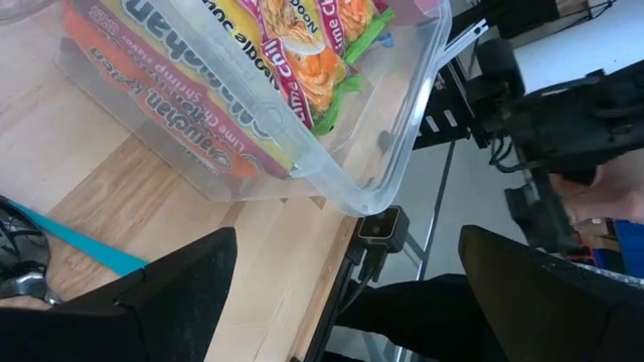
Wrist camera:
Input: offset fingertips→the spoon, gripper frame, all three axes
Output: left 0.162 m / down 0.035 m / forward 0.045 m
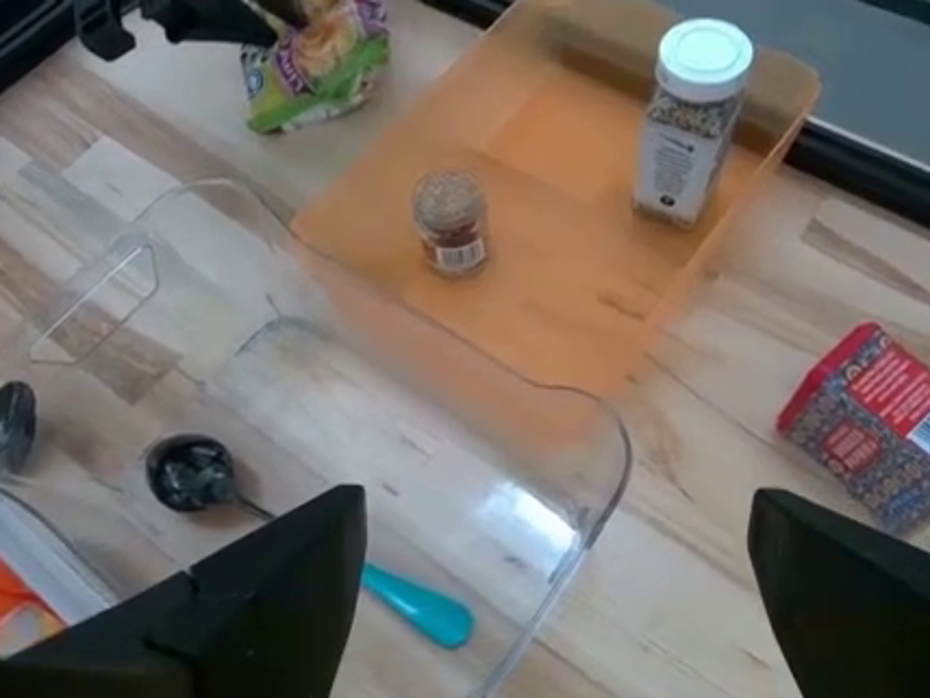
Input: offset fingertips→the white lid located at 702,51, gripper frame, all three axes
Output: right 0.091 m / up 0.092 m / forward 0.284 m
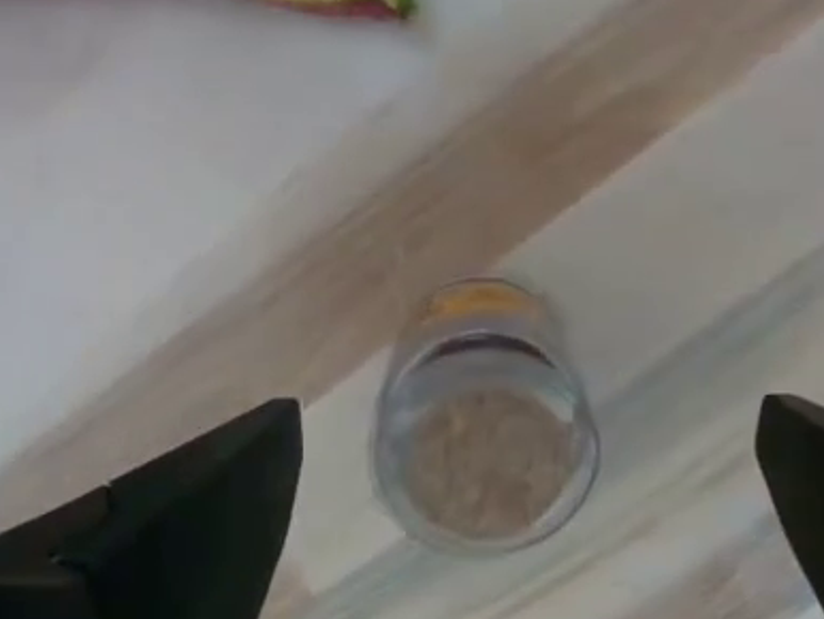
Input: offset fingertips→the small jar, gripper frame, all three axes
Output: left 0.009 m / down 0.004 m / forward 0.004 m
